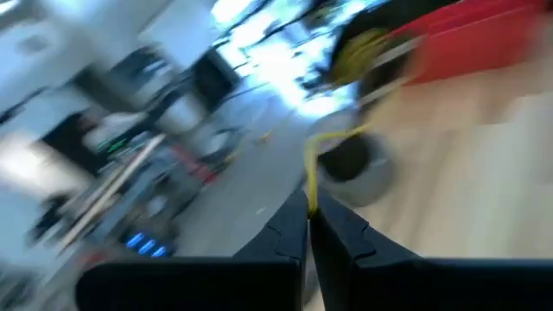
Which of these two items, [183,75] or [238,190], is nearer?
[238,190]

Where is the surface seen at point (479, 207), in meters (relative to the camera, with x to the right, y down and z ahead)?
(0.265, 0.065, 0.366)

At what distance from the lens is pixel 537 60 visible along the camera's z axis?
0.475 m

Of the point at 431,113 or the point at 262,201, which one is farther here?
the point at 262,201

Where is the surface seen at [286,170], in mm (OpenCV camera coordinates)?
(61, 101, 2330)

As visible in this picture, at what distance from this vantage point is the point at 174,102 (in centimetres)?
336.5

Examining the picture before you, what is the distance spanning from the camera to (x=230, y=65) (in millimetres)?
3546

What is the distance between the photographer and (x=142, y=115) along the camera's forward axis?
3203mm

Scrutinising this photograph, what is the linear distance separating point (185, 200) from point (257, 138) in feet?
3.681

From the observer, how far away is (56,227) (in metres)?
2.609

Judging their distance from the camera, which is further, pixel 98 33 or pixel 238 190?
pixel 98 33

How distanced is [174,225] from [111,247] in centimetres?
67.0

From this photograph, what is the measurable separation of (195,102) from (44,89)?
1527mm

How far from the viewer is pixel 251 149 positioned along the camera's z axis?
121.86 inches

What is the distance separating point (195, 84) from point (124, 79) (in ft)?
2.543

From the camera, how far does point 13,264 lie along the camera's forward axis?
287.1cm

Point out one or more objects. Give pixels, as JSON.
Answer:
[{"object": "yellow cord", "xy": [309, 197]}]

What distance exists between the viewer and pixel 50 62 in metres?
2.886
